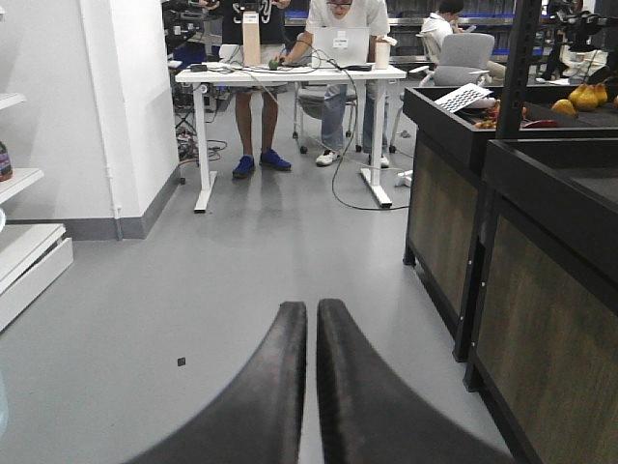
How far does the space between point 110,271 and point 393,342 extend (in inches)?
48.81

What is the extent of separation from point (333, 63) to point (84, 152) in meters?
1.377

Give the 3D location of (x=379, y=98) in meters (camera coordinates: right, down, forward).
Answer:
(0.420, -0.694, 2.797)

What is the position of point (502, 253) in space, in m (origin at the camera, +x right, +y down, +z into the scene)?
(0.477, 0.090, 1.173)

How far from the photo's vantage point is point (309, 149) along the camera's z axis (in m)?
3.930

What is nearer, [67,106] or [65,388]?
[65,388]

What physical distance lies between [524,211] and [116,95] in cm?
177.8

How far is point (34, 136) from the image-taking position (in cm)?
216.5

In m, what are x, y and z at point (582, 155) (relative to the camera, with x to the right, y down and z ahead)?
(0.667, -0.150, 1.165)

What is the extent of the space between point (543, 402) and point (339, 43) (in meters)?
2.171

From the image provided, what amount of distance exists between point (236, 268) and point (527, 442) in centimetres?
134.0

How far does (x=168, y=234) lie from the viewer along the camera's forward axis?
2.429 m

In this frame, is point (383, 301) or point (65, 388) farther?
point (383, 301)

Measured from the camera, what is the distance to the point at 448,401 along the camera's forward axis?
4.563ft

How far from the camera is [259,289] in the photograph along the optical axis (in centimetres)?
194.3

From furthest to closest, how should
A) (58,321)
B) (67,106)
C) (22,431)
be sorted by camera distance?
(67,106) → (58,321) → (22,431)

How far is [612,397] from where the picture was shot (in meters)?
0.796

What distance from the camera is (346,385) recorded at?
79mm

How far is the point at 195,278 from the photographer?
2.019 meters

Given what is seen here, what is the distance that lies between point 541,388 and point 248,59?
2.430 meters

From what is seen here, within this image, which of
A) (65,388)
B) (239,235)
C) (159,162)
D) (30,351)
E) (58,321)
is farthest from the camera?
(159,162)

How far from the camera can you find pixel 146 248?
2271 mm

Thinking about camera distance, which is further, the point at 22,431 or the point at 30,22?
the point at 30,22
